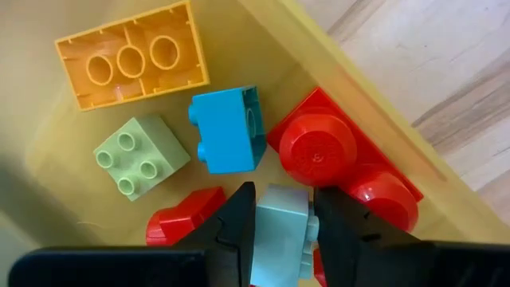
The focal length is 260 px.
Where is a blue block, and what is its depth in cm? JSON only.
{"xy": [224, 112], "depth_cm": 9.1}
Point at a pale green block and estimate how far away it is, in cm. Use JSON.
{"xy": [142, 154], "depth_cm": 11.7}
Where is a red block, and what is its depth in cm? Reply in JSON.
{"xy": [176, 220], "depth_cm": 10.7}
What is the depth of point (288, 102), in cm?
12.0
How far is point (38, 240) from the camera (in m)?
0.16
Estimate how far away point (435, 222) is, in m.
0.12
